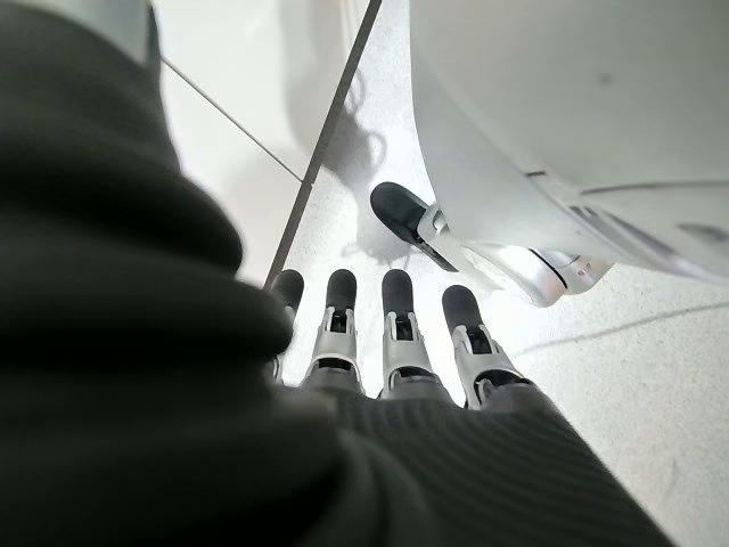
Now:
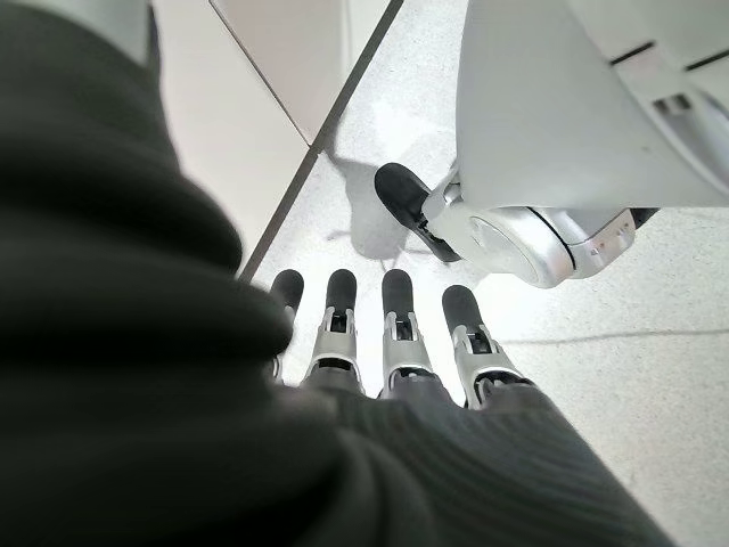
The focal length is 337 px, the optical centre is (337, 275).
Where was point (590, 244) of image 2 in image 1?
[576, 265]
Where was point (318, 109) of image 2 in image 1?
[304, 146]
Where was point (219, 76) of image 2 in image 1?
[204, 144]
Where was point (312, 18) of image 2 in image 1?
[285, 68]
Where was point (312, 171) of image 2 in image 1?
[308, 202]
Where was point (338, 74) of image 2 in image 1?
[319, 109]
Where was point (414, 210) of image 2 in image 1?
[411, 226]
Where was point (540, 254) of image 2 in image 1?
[530, 280]
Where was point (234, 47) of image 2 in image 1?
[214, 115]
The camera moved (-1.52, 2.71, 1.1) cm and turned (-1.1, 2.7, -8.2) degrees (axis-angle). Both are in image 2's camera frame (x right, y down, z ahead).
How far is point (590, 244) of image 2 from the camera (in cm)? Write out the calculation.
Match in image 1: (576, 265)
Lens distortion: small
Corrected for the turn = (576, 265) rotated by (1.1, -2.7, 8.2) degrees = (552, 291)
Disparity in y = 291 − 244 = 47 px
Pixels from centre = 291 − 275 = 16 px
Depth = (focal length × move down − pixels from centre × move ahead) ÷ disparity = (337 × 2.71 − 16 × 1.1) ÷ 47 = (913.27 − 17.6) ÷ 47 = 895.67 ÷ 47 = 19.1 cm
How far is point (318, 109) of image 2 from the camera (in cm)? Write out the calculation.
Match in image 1: (304, 146)
Lens distortion: small
Corrected for the turn = (304, 146) rotated by (1.1, -2.7, 8.2) degrees = (307, 133)
Disparity in y = 133 − 109 = 24 px
Pixels from centre = 133 − 275 = -142 px
Depth = (focal length × move down − pixels from centre × move ahead) ÷ disparity = (337 × 2.71 − (-142) × 1.1) ÷ 24 = (913.27 − (-156.2)) ÷ 24 = 1069.47 ÷ 24 = 44.6 cm
